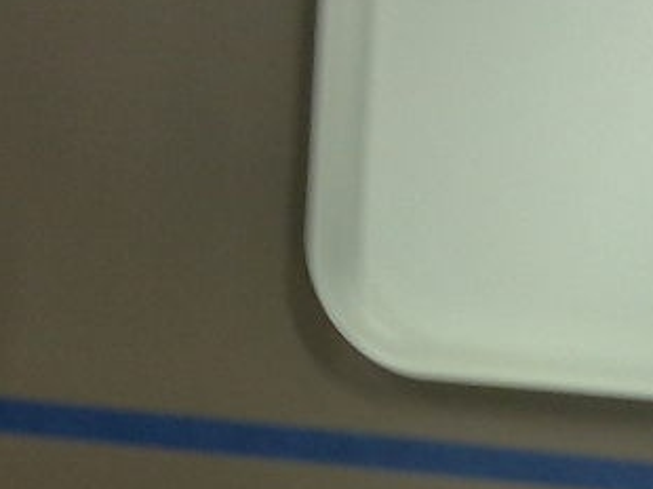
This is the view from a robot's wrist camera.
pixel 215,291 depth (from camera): 296 mm.
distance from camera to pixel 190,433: 291 mm.
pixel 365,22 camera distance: 303 mm.
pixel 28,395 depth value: 293 mm.
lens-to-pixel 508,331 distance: 291 mm.
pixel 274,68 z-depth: 304 mm.
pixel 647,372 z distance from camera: 286 mm.
